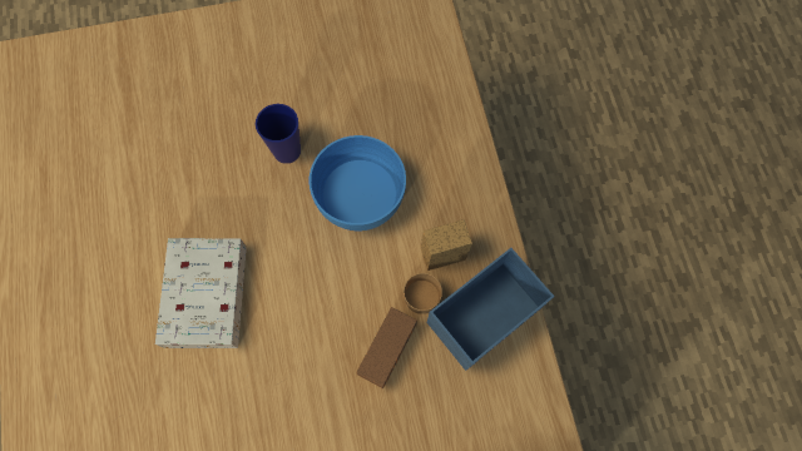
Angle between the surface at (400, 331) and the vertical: 89°
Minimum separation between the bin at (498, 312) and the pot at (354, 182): 0.164 m
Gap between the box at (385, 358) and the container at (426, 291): 0.014 m
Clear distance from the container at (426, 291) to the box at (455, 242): 0.015 m
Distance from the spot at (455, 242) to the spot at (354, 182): 0.230 m
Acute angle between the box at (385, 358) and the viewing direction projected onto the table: 26°
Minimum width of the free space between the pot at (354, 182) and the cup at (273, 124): 0.042 m
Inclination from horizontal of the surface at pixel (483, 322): 0°
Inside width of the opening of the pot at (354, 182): 0.149 m
